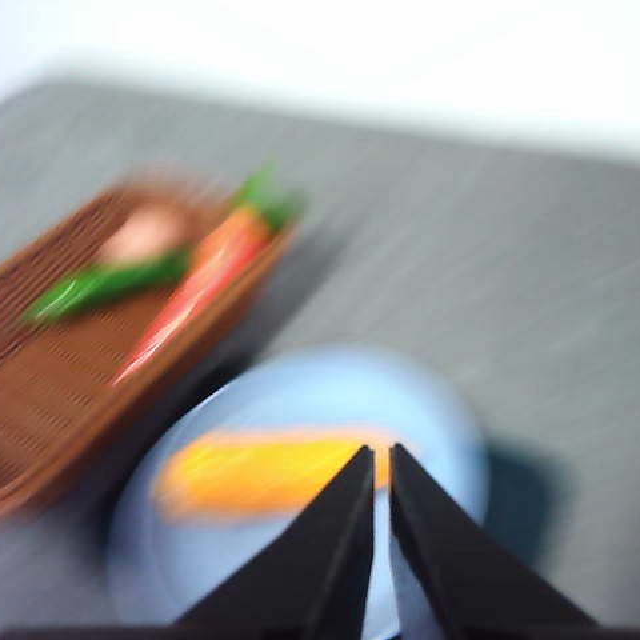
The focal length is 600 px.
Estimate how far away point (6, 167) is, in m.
0.712
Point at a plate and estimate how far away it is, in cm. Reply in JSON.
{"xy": [164, 566], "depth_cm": 35.3}
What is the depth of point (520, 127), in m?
0.663
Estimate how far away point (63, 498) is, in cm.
39.6
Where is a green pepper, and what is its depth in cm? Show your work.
Location: (88, 287)
Opposite edges: (99, 265), (110, 300)
Size in the image = sqrt((110 - 99)^2 + (300 - 265)^2) = 37 px
Real size ≈ 3.1 cm
Depth = focal length * real size / size in the image = 600 * 3.1 / 37 = 50.3 cm
